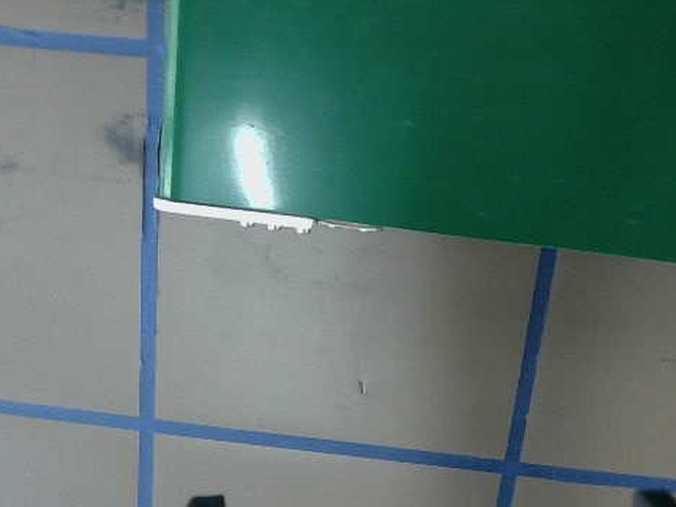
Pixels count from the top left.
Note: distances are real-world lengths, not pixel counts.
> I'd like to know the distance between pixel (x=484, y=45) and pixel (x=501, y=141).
approximately 4.4 cm
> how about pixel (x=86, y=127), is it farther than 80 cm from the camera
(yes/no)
no
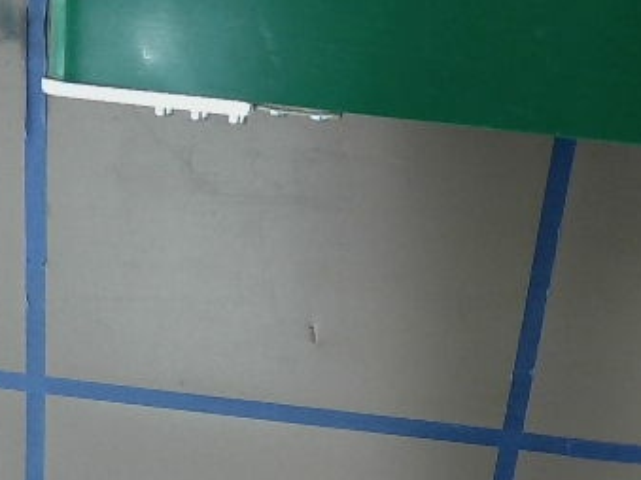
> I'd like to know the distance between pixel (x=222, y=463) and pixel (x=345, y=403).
approximately 7.2 cm
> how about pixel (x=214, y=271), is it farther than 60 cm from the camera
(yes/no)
no
